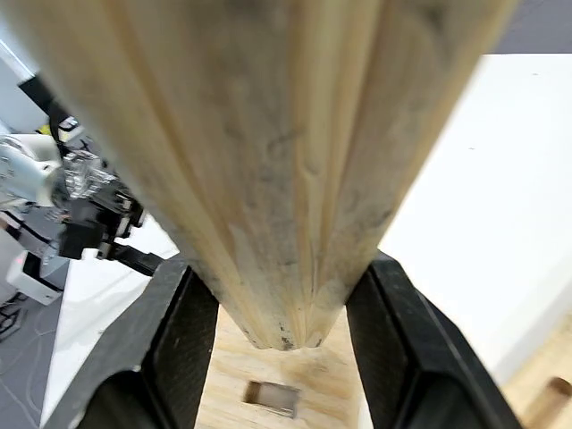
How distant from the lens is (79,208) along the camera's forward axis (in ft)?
0.83

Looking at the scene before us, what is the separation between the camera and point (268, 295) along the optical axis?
71 mm

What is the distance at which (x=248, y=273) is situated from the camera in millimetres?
63

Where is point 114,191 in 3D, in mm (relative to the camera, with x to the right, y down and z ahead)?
(-162, -37, 260)

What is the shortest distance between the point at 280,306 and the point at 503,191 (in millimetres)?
250

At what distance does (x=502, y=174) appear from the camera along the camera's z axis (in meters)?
0.24

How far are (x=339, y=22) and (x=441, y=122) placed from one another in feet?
0.07

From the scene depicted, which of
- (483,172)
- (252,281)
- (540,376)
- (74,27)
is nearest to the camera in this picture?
(74,27)

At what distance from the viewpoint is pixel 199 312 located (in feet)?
0.23

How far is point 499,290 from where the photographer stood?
18.4 centimetres

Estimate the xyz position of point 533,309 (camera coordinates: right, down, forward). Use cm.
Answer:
(15.6, 5.0, 16.8)

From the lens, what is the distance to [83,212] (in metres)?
0.26

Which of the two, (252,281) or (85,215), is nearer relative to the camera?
(252,281)

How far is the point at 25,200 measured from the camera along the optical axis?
293 millimetres

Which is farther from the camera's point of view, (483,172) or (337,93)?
(483,172)

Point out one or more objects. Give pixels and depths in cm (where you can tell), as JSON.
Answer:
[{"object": "board", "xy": [296, 374]}, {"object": "leg", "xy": [277, 160], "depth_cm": 4.2}]

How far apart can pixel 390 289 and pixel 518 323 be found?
0.540 feet

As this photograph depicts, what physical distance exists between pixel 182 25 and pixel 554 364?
20.2 centimetres
